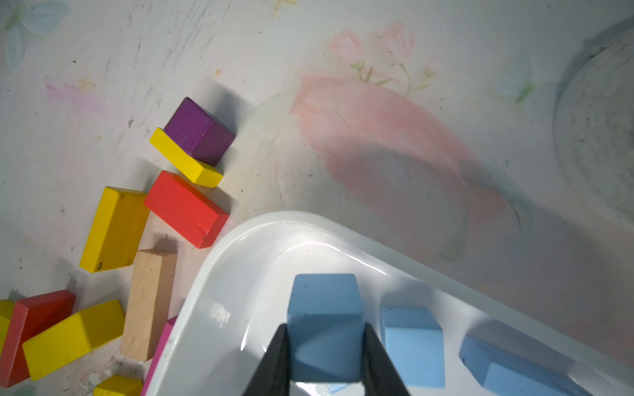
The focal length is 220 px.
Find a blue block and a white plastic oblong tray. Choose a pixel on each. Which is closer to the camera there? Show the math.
Blue block: at (324, 325), depth ≈ 8.5 cm
White plastic oblong tray: at (234, 314), depth ≈ 15.4 cm
Depths: 8.5 < 15.4
Answer: blue block
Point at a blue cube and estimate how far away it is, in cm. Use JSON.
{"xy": [410, 329], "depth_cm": 12.2}
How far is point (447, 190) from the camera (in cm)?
15.2
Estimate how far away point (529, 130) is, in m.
0.147
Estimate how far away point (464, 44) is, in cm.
15.8
